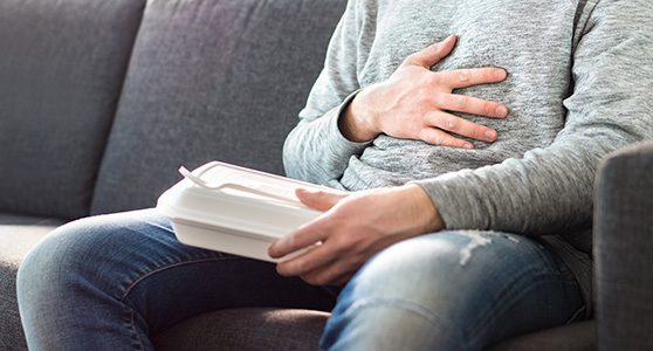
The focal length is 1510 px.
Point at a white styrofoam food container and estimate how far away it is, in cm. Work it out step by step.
Location: (234, 208)
Edges: (157, 206), (318, 213)
Apparent size = √((318 − 157)² + (213 − 206)²) = 161 px
True size ≈ 18.5 cm
Depth = focal length × true size ÷ apparent size = 1510 × 18.5 ÷ 161 = 173.5 cm
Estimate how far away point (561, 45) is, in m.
1.864
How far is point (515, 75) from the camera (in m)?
1.891
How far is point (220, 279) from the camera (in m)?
1.873
